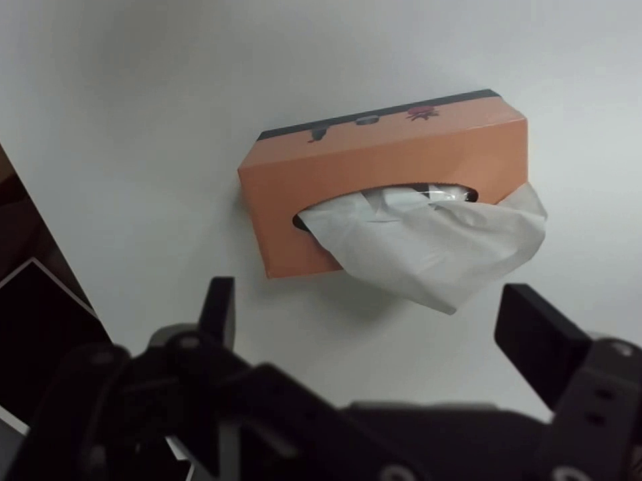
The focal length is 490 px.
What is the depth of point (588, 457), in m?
0.073
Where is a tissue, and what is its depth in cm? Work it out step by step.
Location: (430, 244)
Opposite edges: (330, 252), (538, 247)
Span in pixels = sqrt((538 - 330)**2 + (252 - 247)**2) = 208 px
Physical span ~ 16.2 cm
Distance from the camera = focal length * physical span / span in pixels = 490 * 16.2 / 208 = 38.2 cm
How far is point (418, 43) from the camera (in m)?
0.483
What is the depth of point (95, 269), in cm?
67.1
